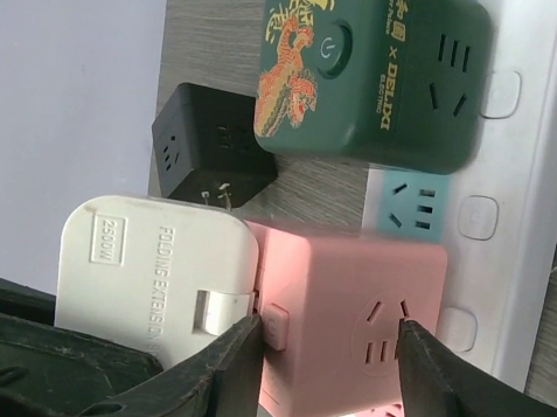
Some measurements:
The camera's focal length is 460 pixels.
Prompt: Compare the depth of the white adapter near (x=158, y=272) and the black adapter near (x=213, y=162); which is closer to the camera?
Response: white adapter

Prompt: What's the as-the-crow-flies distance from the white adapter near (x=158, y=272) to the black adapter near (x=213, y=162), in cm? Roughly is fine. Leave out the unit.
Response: 15

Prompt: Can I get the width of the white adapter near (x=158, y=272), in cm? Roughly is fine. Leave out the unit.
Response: 6

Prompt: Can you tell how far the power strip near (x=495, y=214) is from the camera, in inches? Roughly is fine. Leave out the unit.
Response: 6

